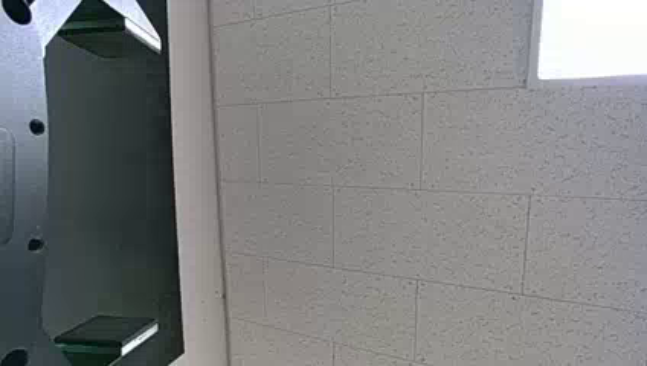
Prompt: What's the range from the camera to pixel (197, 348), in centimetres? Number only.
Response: 126.9

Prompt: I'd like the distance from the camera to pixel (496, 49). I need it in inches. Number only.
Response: 35.2

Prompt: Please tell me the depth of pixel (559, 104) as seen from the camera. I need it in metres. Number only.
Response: 0.854

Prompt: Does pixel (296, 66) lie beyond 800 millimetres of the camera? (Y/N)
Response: Y

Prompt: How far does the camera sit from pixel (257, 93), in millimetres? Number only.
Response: 1207

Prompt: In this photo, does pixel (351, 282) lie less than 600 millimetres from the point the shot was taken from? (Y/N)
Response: N

